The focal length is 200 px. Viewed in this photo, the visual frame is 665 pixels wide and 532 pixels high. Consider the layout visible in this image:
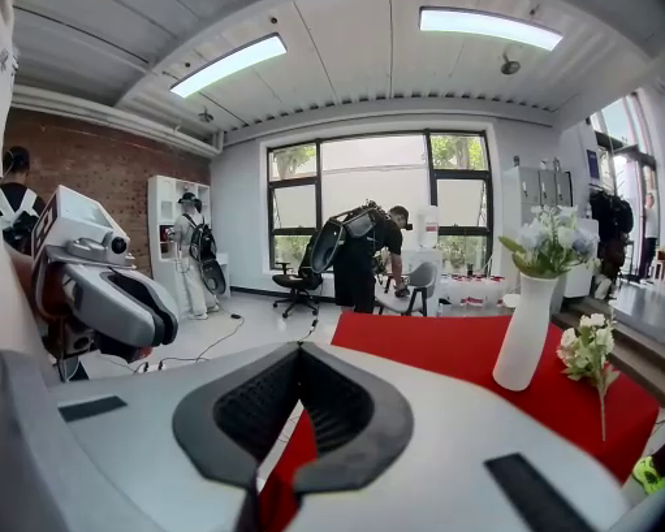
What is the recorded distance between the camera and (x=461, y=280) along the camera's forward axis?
2.43 metres

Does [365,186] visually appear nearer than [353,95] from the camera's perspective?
No

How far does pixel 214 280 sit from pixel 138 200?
159.5 cm

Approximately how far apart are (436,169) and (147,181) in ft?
13.96

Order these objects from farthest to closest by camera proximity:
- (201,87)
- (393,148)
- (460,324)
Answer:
1. (393,148)
2. (201,87)
3. (460,324)

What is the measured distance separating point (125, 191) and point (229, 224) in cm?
178.2

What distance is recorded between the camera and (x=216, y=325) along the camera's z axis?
211.1cm

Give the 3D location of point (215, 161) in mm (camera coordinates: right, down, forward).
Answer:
(-2180, -1965, 2999)

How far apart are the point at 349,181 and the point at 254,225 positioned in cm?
174.2

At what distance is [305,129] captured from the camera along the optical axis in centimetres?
260.9

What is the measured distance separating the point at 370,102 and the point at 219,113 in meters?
2.24

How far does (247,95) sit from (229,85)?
1.023 feet

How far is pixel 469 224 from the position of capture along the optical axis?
2.78 meters

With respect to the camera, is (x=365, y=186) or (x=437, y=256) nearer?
(x=437, y=256)

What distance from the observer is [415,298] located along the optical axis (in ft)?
5.54

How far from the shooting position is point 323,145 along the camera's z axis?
2.91m

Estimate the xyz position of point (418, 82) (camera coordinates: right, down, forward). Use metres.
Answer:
(1.152, -2.201, 1.779)

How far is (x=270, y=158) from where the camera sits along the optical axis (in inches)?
121.47

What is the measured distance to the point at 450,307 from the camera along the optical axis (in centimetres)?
241.1

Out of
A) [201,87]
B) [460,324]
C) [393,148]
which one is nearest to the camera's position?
[460,324]

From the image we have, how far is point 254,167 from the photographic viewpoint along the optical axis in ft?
9.52

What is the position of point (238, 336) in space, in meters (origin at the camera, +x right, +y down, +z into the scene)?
(-1.003, 0.792, 1.957)

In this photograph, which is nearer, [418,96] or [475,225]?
[418,96]
